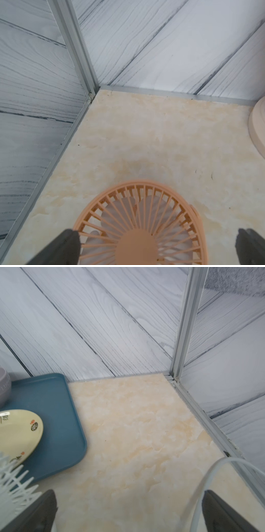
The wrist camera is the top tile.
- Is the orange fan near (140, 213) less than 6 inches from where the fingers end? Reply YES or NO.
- YES
